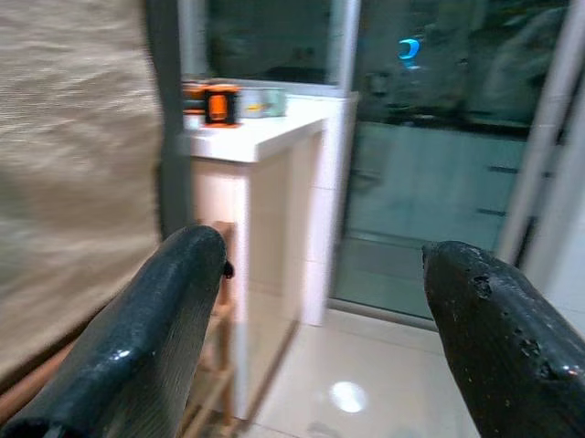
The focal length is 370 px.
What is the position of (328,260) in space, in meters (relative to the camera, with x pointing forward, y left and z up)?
(1.238, -0.120, -0.158)

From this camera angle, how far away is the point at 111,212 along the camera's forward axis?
1.368 feet

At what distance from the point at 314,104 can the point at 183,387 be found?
1062 mm

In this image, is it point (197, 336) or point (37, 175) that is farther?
point (37, 175)

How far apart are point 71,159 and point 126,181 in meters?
0.080

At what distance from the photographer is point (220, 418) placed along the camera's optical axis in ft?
2.795

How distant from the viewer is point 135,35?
413 mm

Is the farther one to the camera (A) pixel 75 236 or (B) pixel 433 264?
(A) pixel 75 236

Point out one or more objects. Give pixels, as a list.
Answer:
- white counter (264, 137)

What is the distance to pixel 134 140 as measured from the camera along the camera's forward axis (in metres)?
0.430

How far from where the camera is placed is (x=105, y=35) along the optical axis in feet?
1.225

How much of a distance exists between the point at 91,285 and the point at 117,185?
11.3cm

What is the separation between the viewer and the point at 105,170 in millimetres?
397

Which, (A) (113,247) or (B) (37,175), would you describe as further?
(A) (113,247)

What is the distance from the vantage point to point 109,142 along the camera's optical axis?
39.4cm

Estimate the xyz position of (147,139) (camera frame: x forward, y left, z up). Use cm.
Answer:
(44.9, 17.6, 9.0)

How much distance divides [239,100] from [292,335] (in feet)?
2.455

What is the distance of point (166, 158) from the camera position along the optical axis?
50.2cm
